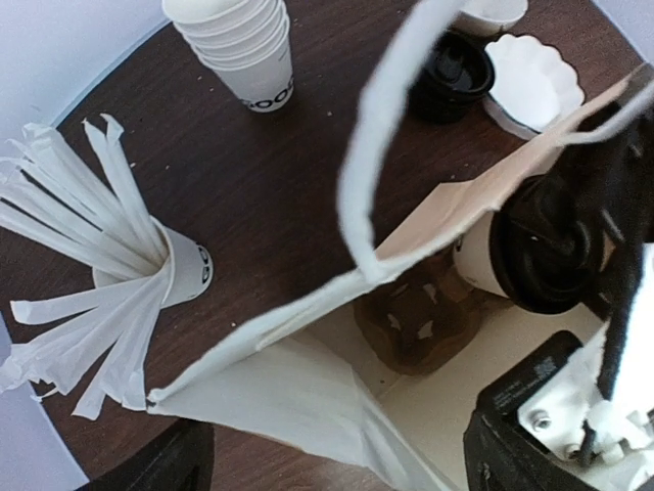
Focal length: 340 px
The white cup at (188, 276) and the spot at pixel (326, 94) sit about 24.7 centimeters from each other.
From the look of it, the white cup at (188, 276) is 28.3 centimeters from the camera.
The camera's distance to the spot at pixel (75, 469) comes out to 35.0 centimeters.
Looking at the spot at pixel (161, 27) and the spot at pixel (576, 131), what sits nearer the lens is the spot at pixel (576, 131).
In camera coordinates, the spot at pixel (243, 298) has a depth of 35.1 centimeters.
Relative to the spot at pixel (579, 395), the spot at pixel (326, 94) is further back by 27.8 centimeters.
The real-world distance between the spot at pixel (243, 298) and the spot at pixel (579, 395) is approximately 31.9 centimeters.
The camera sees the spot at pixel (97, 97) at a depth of 38.5 centimeters.
